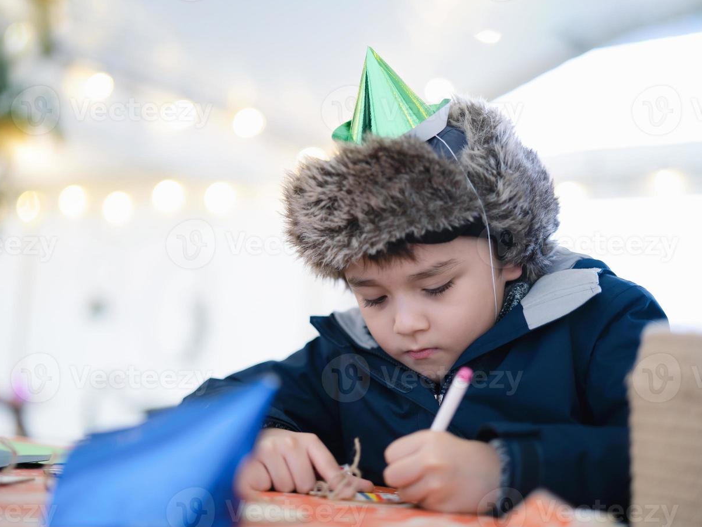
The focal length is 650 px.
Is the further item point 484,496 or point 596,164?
point 596,164

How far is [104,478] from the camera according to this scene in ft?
1.37

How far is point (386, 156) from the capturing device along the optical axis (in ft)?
2.84

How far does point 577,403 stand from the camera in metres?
0.86

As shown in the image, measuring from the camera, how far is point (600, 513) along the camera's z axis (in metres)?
0.56

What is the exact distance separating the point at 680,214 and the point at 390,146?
1.50 meters

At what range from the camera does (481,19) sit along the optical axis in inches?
76.0

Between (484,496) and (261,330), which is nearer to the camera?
(484,496)

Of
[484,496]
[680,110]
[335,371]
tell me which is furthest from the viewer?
[680,110]

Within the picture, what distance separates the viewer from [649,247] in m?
1.95

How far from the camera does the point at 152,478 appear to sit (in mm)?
398

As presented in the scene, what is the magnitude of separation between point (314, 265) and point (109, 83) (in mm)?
2091

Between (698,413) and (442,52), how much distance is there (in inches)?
72.7

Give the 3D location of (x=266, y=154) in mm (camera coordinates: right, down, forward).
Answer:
(-356, -460, 2738)

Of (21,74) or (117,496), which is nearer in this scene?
(117,496)

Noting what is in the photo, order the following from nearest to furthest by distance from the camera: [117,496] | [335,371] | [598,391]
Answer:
[117,496]
[598,391]
[335,371]

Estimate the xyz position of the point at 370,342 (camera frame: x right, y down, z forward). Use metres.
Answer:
(0.03, 0.12, 1.01)

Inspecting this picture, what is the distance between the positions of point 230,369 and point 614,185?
67.2 inches

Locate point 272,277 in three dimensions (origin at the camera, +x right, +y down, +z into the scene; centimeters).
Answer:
(-34, 6, 285)

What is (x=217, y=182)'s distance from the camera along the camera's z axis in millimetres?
2823

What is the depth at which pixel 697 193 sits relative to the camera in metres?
2.01

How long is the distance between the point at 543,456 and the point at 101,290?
8.41ft

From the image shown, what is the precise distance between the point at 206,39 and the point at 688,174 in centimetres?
164
